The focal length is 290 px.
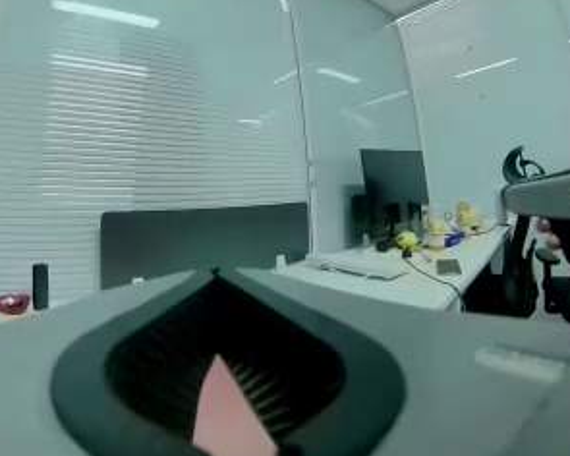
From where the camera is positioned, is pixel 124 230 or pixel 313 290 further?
pixel 124 230

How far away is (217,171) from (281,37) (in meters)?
0.701

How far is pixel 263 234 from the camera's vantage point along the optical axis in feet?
3.569

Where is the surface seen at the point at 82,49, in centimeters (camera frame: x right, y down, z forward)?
(-59.0, -50.3, 60.5)

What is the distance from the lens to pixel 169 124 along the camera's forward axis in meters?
0.834

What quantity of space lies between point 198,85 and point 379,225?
3.246 feet

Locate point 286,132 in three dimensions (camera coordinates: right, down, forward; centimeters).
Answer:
(1.8, -38.6, 117.3)

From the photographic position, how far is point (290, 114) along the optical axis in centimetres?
118.3

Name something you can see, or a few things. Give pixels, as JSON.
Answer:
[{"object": "mat", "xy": [234, 431]}]

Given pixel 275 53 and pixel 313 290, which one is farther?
pixel 275 53

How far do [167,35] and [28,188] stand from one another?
676 millimetres

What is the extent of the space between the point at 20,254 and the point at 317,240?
1.106m

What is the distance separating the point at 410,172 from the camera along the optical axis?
5.039ft

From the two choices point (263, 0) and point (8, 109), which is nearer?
point (8, 109)

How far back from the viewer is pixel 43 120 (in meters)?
0.579

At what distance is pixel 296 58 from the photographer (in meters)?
1.191

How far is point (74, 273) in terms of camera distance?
2.315 feet

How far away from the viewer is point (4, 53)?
1.502 feet
